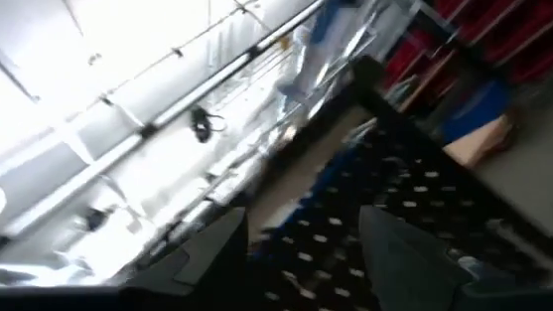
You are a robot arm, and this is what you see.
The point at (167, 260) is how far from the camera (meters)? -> about 0.066 m
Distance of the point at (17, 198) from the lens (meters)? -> about 3.100 m
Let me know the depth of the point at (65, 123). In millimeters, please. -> about 2907 mm
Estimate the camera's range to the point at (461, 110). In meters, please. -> about 3.158 m
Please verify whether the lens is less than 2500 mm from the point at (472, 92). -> nope
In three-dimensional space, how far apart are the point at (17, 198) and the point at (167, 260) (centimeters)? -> about 395.3 cm
